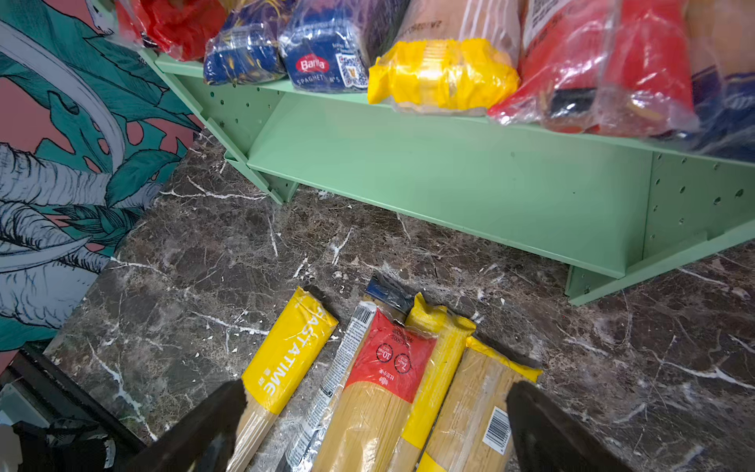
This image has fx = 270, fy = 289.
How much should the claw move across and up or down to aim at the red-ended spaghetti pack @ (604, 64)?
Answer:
Right: 9.3 cm, up: 10.0 cm.
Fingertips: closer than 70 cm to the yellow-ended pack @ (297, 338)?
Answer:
Yes.
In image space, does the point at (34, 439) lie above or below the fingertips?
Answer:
Below.
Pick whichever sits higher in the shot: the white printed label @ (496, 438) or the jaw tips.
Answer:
The jaw tips.
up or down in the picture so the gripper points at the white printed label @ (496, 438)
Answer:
Down.
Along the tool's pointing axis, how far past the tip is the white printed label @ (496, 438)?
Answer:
Approximately 11.1 cm.
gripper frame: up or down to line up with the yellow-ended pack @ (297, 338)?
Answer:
Down.
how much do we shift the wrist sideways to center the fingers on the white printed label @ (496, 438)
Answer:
Right: 14.1 cm.
